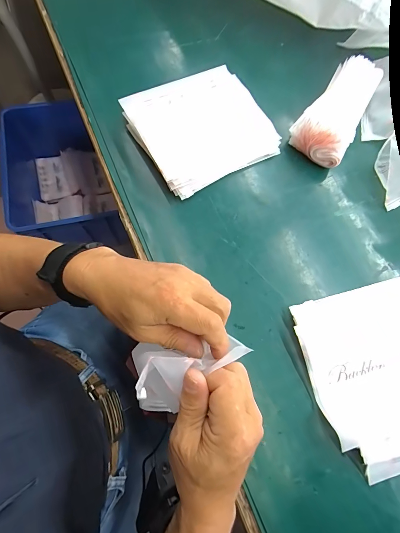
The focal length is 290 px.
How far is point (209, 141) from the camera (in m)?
0.434
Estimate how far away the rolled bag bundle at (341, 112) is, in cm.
46.3
